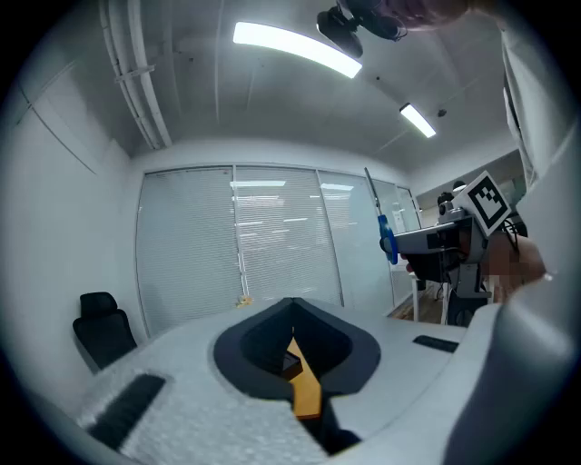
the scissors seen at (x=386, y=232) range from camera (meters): 0.18
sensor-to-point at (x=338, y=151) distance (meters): 2.17
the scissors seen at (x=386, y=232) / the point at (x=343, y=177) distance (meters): 2.20
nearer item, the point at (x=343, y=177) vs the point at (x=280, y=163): point at (x=280, y=163)
